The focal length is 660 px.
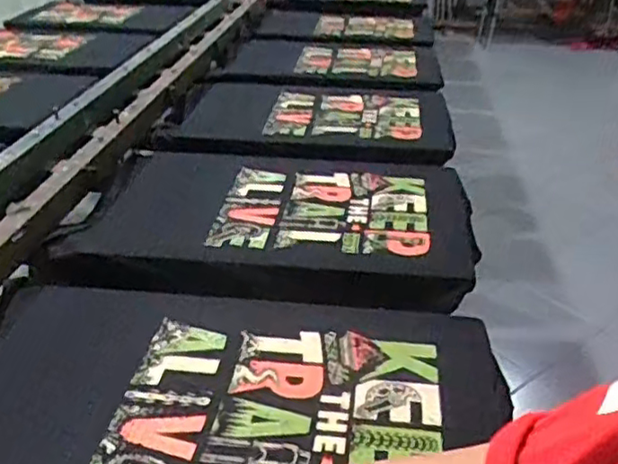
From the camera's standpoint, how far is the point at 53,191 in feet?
3.50

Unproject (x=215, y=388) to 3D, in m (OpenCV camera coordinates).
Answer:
(-0.106, 0.177, 0.747)

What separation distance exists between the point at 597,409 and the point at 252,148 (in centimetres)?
107.8

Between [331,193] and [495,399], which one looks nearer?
[495,399]

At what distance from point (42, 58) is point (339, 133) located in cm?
97.5

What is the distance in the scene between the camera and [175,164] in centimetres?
132.1

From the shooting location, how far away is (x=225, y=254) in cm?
99.1

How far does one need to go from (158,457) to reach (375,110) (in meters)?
1.03

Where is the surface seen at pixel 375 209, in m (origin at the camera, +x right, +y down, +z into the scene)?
(0.111, -0.037, 1.109)

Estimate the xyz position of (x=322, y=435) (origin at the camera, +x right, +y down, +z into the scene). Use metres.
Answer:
(0.013, 0.211, 0.683)

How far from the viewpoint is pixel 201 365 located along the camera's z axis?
2.546ft

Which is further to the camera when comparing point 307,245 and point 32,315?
point 307,245

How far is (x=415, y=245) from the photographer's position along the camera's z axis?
39.62 inches

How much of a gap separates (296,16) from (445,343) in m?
1.66

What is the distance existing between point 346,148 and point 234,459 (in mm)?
801

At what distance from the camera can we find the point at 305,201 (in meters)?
1.13

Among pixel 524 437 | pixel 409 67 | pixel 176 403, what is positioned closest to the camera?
pixel 524 437

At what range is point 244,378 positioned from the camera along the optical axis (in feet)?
2.48

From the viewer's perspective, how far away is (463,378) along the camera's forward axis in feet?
2.51

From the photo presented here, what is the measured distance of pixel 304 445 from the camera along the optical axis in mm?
673

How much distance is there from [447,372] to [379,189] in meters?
0.47

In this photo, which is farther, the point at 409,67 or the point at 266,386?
the point at 409,67

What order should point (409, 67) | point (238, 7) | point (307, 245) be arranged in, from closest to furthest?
point (307, 245)
point (409, 67)
point (238, 7)
